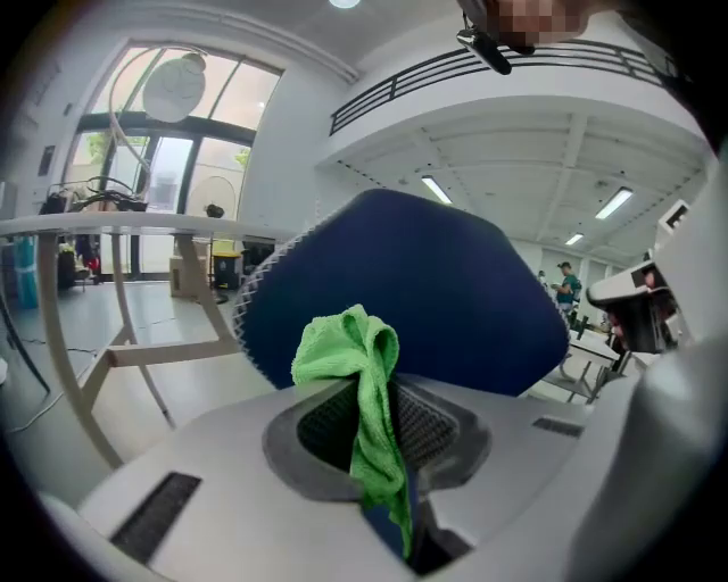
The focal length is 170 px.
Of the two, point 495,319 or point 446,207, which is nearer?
point 495,319

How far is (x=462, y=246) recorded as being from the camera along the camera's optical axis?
21.3 centimetres

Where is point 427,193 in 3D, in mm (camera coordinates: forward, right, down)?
(3856, 1480, -2440)

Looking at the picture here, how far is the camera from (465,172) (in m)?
2.483

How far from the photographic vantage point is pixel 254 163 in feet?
6.962

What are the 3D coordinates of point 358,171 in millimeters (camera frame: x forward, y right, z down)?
(3294, -197, -2609)

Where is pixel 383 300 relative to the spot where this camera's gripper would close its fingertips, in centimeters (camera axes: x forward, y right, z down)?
(6.5, 0.8, -4.3)

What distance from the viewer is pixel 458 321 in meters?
0.183

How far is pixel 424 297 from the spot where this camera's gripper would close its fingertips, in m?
0.103

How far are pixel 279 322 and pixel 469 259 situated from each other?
0.771ft

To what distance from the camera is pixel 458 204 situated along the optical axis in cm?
386.3

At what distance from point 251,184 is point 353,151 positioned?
1.707 m

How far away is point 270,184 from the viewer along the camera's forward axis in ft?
7.878

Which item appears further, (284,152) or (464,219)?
(284,152)

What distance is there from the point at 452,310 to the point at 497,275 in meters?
0.100

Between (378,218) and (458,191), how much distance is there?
4187 mm

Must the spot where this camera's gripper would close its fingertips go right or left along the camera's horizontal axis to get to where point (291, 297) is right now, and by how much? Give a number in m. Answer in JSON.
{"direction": "left", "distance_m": 0.079}

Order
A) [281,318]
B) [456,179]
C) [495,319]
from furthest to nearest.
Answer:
[456,179] > [495,319] > [281,318]

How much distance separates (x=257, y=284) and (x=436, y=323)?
0.609 ft

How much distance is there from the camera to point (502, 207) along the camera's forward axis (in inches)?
130.31

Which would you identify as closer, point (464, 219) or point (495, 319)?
point (495, 319)

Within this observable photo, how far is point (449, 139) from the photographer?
5.884 feet

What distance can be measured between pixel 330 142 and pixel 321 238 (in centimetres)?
345.4

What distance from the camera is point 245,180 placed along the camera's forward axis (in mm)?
2126

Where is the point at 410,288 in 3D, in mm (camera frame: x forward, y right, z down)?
(184, 46, -3)

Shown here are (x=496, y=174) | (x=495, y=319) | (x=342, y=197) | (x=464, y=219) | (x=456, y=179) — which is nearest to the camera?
(x=495, y=319)
